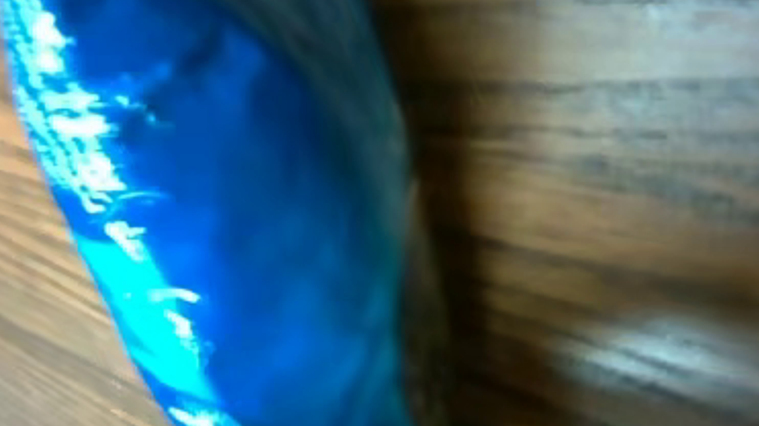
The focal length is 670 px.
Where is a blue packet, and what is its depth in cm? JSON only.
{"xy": [205, 101], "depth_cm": 6.2}
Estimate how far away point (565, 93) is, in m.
0.077
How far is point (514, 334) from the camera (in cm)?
9.3
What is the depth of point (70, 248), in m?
0.158
